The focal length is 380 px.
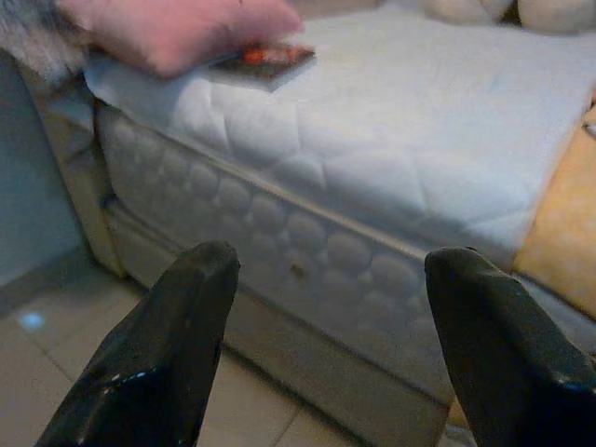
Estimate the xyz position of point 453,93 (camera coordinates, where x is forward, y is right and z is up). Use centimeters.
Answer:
(64.0, 25.8, 22.0)

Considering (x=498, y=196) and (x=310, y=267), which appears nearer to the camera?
(x=498, y=196)

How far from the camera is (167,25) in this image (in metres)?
0.602

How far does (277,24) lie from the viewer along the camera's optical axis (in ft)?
2.481

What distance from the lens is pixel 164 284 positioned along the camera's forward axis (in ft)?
0.252

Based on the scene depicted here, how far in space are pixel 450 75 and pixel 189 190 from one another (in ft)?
1.763

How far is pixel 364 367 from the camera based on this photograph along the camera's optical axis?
0.573m

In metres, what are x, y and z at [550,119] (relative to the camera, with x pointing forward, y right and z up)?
(0.559, 0.370, 0.154)

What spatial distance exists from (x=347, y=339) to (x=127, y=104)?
21.73 inches

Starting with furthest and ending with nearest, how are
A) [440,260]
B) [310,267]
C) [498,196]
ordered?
1. [310,267]
2. [498,196]
3. [440,260]

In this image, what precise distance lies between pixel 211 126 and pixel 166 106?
0.364 feet

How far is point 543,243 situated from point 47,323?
105.0cm

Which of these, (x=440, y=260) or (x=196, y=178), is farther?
(x=196, y=178)

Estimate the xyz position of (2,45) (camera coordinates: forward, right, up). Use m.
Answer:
(0.616, -0.488, 0.291)

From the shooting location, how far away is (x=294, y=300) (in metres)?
0.599

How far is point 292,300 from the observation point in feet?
1.976

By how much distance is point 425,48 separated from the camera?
903 millimetres

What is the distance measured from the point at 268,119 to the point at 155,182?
28.5 cm

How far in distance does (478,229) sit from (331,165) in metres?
0.193

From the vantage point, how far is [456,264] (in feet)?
0.286

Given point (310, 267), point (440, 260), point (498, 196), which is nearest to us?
point (440, 260)

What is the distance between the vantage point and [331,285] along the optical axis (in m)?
0.535
